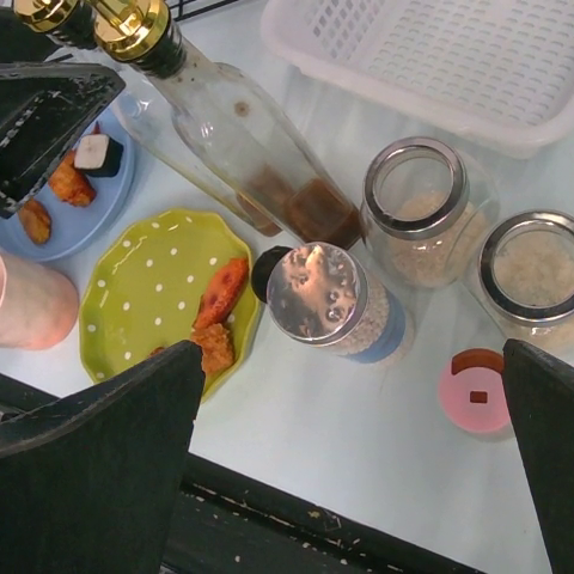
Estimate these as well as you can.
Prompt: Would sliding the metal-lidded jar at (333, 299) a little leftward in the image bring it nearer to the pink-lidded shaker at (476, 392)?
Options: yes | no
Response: no

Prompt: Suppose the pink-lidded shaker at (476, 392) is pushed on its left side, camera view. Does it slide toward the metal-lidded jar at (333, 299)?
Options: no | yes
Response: no

